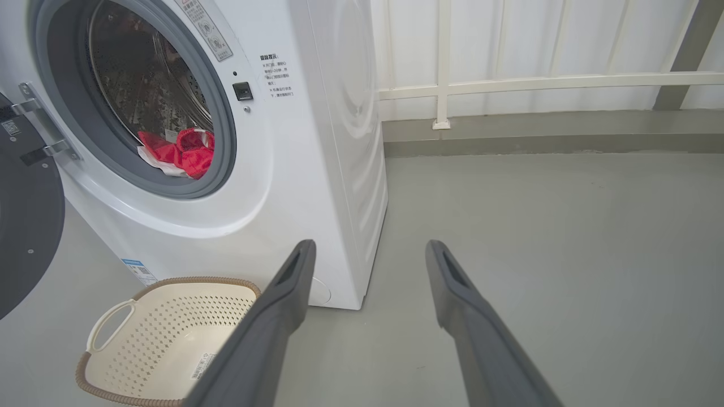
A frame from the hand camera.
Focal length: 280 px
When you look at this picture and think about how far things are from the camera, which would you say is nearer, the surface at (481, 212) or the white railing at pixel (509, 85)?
The surface at (481, 212)
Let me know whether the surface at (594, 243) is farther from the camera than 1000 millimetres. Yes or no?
No
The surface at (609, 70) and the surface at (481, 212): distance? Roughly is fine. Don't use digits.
Six hundred ninety-one millimetres
